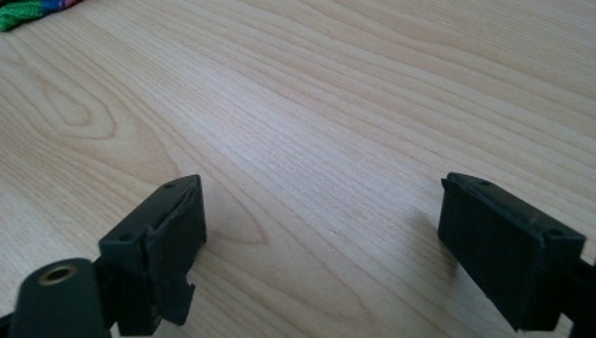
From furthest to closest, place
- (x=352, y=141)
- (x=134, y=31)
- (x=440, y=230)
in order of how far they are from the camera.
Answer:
(x=134, y=31) → (x=352, y=141) → (x=440, y=230)

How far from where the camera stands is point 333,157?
0.119m

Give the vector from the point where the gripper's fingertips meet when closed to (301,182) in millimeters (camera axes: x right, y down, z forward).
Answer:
(-7, -1, 2)

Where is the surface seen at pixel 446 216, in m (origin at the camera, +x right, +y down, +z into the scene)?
(0.042, 0.013, 0.086)

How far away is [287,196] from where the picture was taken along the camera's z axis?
112 millimetres

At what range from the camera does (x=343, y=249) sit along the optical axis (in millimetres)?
103

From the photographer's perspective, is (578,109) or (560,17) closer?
(578,109)

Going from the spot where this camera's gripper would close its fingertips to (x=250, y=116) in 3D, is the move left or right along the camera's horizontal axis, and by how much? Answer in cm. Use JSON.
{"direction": "left", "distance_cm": 2.8}

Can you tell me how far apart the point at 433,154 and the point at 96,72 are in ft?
0.502

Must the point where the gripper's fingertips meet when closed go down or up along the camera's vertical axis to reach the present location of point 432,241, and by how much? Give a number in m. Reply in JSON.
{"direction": "down", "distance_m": 0.018}

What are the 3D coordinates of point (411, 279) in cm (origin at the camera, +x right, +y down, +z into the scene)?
(3.7, 3.6, 9.8)

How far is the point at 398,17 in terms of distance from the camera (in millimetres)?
159

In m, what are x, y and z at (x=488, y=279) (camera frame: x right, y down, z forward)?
(0.045, 0.026, 0.071)

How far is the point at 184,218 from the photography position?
7.4cm

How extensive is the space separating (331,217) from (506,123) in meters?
0.086

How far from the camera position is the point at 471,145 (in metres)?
0.122

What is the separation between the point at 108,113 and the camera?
0.129 meters

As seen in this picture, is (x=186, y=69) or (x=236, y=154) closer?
(x=236, y=154)

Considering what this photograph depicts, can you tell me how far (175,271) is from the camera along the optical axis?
0.228 feet

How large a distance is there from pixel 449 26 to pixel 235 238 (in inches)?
5.85

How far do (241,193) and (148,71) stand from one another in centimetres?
7.8

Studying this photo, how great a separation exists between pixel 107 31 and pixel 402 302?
0.591ft

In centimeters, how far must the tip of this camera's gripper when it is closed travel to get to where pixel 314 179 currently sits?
0.4

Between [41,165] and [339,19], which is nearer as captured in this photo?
[41,165]

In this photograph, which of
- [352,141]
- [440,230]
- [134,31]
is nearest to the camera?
[440,230]

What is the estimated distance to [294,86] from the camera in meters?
0.136

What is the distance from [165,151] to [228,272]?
5.5cm
